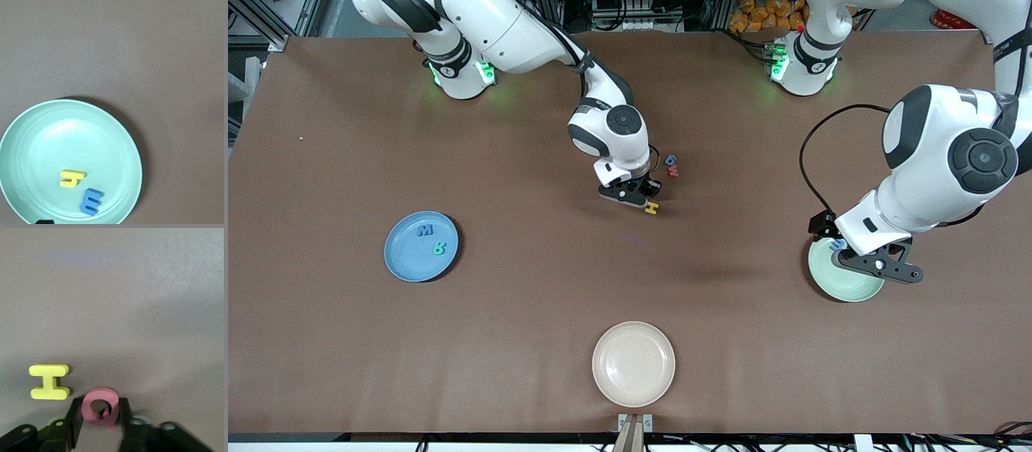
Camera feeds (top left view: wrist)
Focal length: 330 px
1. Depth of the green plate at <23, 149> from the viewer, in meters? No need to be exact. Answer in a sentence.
Relative to the camera, the green plate at <23, 149> sits at a depth of 0.49 m.
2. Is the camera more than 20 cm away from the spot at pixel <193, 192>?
Yes
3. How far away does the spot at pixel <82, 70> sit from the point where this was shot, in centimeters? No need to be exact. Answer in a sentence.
The estimated depth of the spot at pixel <82, 70> from the camera is 46 cm.
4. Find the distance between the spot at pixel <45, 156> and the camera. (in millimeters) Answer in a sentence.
Looking through the camera, the spot at pixel <45, 156> is about 485 mm away.
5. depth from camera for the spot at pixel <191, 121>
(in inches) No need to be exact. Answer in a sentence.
The distance between the lens and the spot at pixel <191, 121> is 17 in.
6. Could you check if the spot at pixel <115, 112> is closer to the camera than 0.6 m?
Yes
